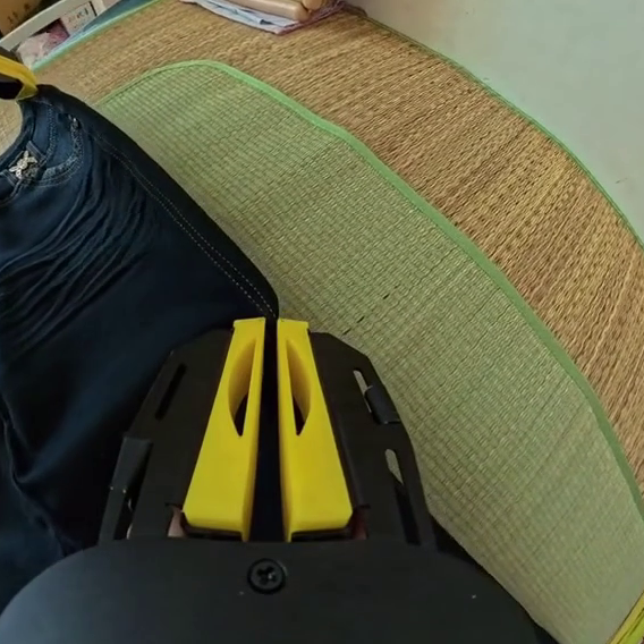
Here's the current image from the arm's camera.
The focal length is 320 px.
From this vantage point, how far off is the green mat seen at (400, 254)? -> 33.8 cm
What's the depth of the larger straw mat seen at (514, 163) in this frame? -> 39.3 cm
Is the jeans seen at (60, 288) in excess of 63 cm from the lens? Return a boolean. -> false
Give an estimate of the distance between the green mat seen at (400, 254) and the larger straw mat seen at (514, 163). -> 25.8 cm
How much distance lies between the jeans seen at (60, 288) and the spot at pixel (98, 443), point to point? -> 17.6 cm
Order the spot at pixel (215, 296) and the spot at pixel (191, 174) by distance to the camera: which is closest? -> the spot at pixel (215, 296)
